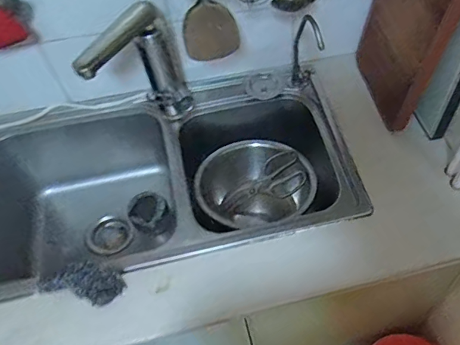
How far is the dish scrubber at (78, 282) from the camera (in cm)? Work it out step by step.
Opposite edges: (44, 279), (116, 297)
Actual size: about 12.2 cm
Size in the image = sqrt((116 - 44)^2 + (297 - 279)^2) = 74 px
Focal length: about 450 px
Depth = focal length * actual size / size in the image = 450 * 12.2 / 74 = 74.2 cm
